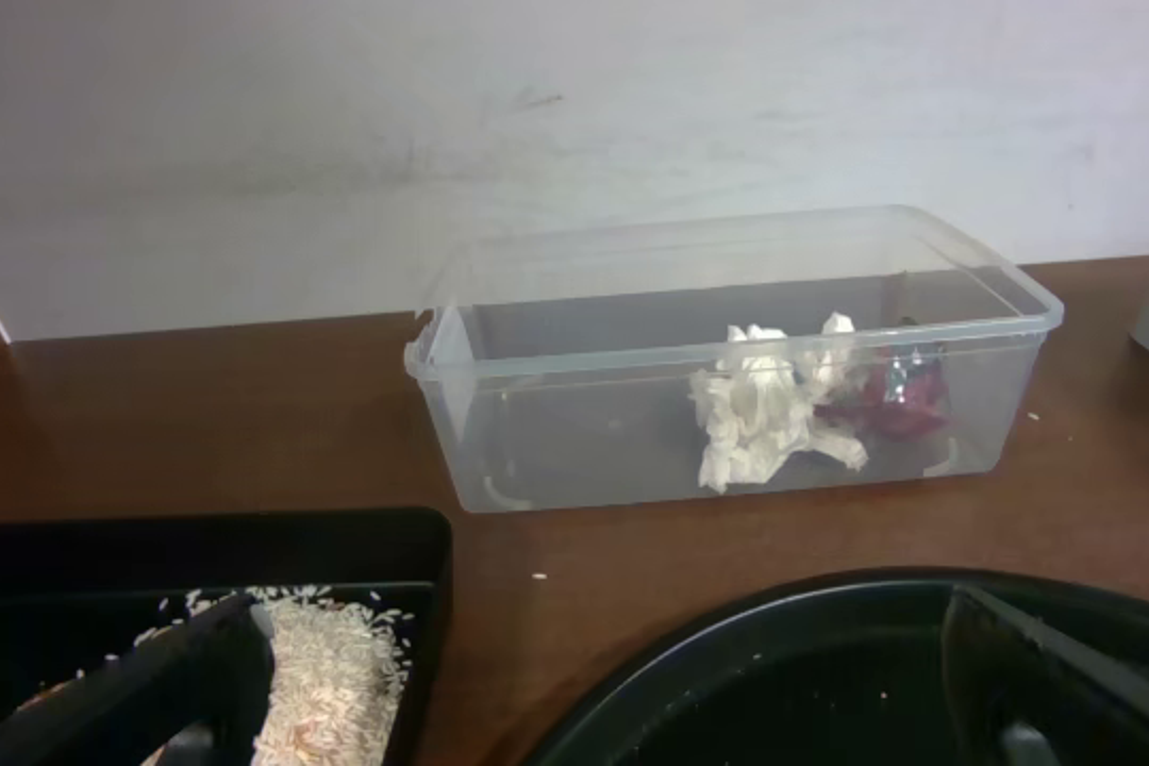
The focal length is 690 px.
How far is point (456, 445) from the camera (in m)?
0.338
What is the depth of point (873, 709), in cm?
25.7
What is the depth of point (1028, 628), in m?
0.078
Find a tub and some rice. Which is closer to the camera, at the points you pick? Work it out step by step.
Tub: pixel (567, 405), depth ≈ 32.3 cm
Rice: pixel (332, 660), depth ≈ 28.2 cm
Compare the depths: 28.2 < 32.3
Answer: rice
